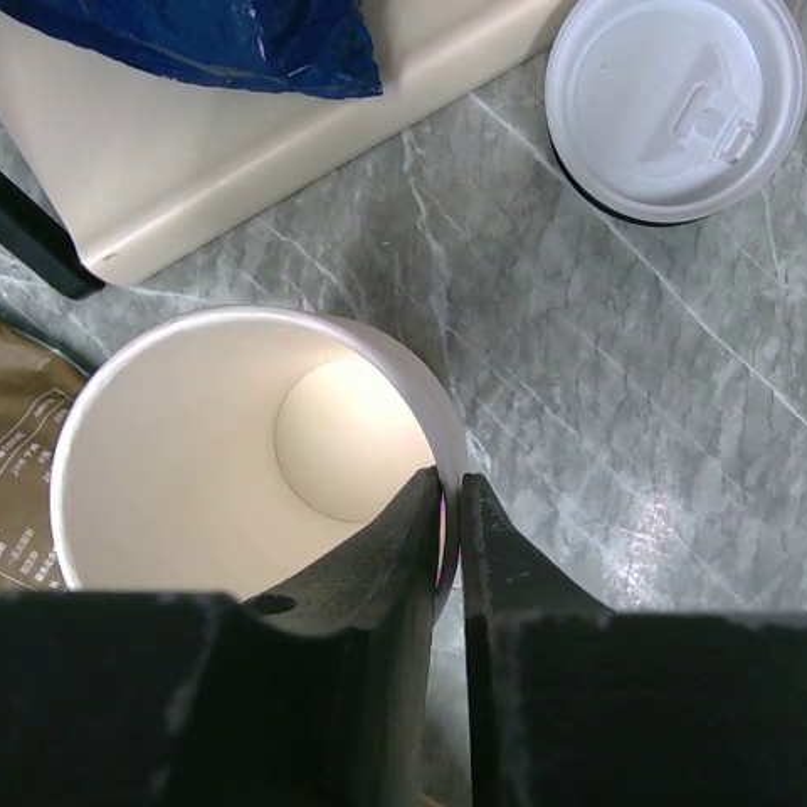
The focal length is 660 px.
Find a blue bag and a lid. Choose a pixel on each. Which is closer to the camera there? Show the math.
Blue bag: pixel (264, 46), depth ≈ 21.6 cm
Lid: pixel (678, 96), depth ≈ 24.8 cm
Comparison: 21.6 < 24.8
Closer: blue bag
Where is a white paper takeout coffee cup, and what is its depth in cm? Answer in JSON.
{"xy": [246, 436], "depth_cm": 19.7}
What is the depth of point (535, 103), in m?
0.278
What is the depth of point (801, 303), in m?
0.284
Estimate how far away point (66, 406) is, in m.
0.274
